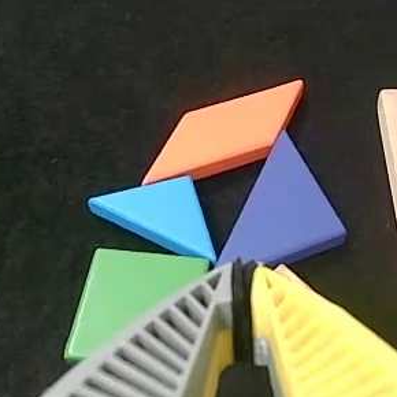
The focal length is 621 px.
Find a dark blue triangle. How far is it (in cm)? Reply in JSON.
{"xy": [285, 206], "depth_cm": 19.7}
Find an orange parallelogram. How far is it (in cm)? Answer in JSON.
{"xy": [226, 130], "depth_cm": 21.4}
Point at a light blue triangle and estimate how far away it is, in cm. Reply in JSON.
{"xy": [158, 215], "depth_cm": 19.1}
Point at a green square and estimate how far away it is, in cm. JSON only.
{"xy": [125, 295], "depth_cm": 17.5}
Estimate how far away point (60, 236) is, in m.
0.194
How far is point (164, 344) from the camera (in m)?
0.106
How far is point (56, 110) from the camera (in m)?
0.223
